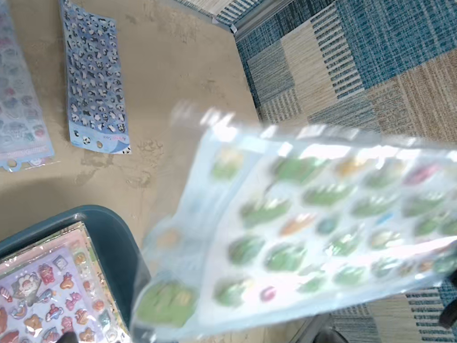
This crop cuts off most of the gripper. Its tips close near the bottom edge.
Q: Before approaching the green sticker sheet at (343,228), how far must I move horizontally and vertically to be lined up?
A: Correction is 2.5 inches right and 0.3 inches up.
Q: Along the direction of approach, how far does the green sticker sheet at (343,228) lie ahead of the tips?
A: Estimated 1.8 inches.
